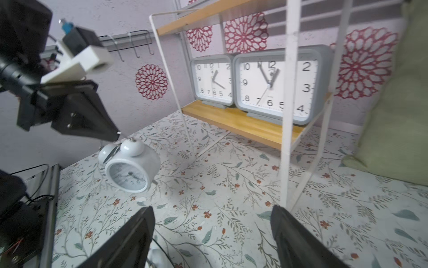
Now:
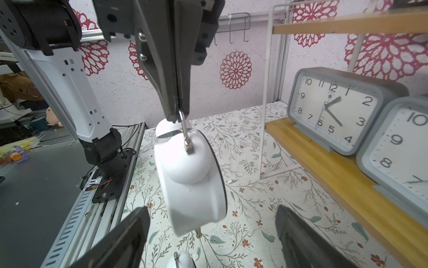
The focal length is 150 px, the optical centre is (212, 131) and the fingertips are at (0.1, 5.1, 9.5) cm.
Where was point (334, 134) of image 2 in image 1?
[223, 96]
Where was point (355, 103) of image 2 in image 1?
[224, 71]
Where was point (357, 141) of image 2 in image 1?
[232, 93]
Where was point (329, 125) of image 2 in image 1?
[219, 92]
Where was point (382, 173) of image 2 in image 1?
[248, 105]
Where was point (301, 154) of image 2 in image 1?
[210, 117]
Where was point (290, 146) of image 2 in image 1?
[203, 115]
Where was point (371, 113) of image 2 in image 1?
[231, 73]
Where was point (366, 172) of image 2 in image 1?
[242, 109]
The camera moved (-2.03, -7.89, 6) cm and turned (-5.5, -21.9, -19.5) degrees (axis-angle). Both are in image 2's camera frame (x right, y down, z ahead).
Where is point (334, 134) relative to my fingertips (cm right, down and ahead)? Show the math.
In image 1: (223, 96)
Lens distortion: small, but non-square pixels can throw off triangulation
Depth ≈ 24.7 cm
Right of the camera = (x - centre x) × depth / focal length = (334 - 212) × 24.7 / 150 = 20.1 cm
Down from the camera = (y - centre y) × depth / focal length = (134 - 131) × 24.7 / 150 = 0.5 cm
Offset = (right, down, depth) - fingertips = (20.1, 0.5, 24.7) - (0.1, 5.1, 9.5) = (20.0, -4.6, 15.2) cm
Would closing now pinch that exact spot? no
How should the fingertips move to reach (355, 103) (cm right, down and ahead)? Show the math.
In image 1: (224, 71)
Lens distortion: small, but non-square pixels can throw off triangulation
Depth ≈ 21.2 cm
Right of the camera ≈ 20.4 cm
Down from the camera ≈ -3.6 cm
Offset = (right, down, depth) - fingertips = (20.4, -3.6, 21.2) - (0.1, 5.1, 9.5) = (20.3, -8.7, 11.7) cm
Would closing now pinch that exact spot? no
